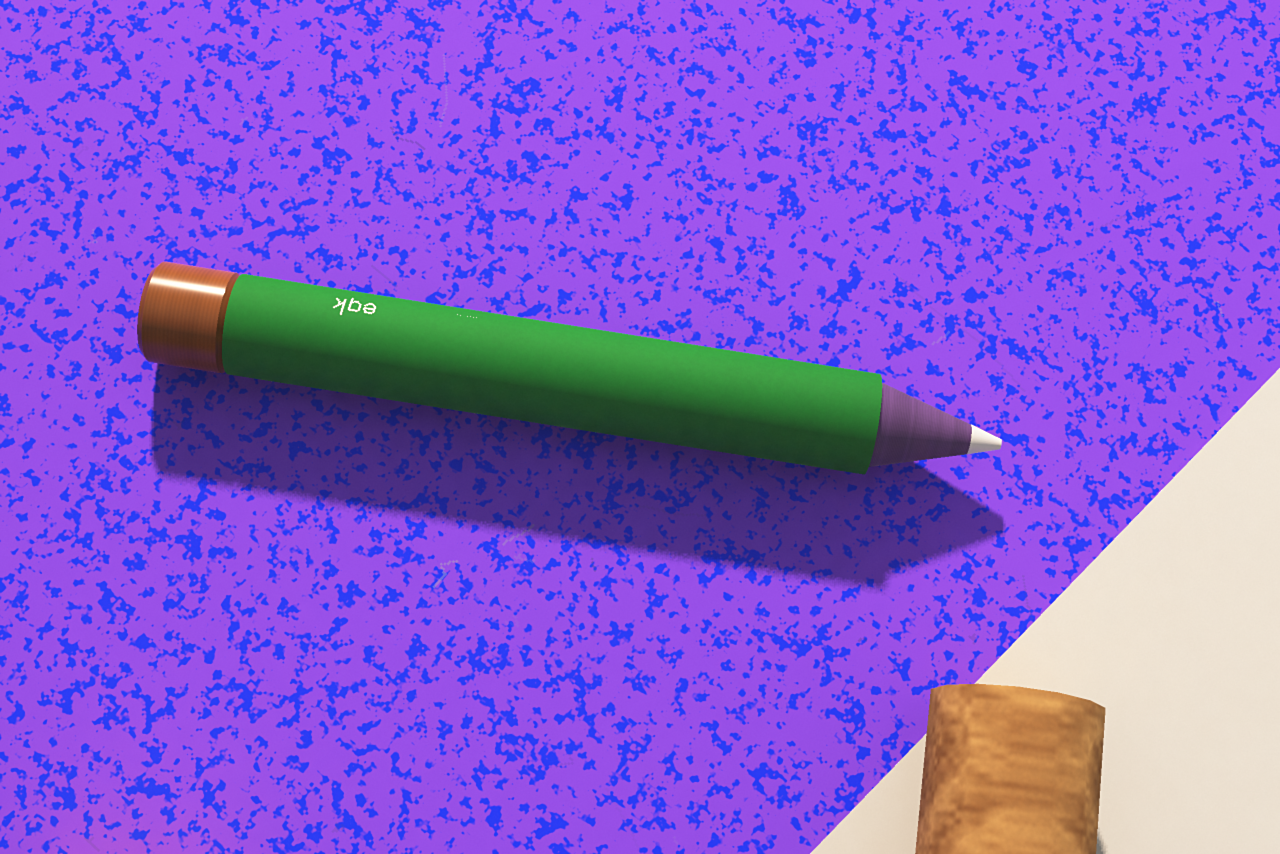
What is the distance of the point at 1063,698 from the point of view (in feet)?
0.804

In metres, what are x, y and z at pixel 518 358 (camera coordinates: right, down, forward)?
(-0.018, -0.010, 0.266)

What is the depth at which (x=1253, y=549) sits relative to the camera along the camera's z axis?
0.913 ft

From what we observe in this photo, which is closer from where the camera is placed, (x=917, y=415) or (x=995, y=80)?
(x=917, y=415)

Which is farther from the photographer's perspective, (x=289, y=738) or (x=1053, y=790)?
(x=289, y=738)

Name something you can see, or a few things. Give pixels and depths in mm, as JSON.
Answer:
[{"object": "marker", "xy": [540, 371], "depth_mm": 266}]

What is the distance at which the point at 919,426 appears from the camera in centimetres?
26.9

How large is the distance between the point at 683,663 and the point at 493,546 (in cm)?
3.4

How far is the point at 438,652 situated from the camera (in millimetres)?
269

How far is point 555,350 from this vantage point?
0.266m

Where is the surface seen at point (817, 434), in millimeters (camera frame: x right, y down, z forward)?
(26, 1, 266)

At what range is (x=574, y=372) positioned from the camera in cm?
26.6

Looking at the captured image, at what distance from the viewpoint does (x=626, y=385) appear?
10.46 inches

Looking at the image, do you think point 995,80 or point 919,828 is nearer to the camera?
point 919,828

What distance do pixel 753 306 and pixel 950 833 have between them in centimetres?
8.9

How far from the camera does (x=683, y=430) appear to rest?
0.268m

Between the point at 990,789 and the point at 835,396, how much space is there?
62 mm
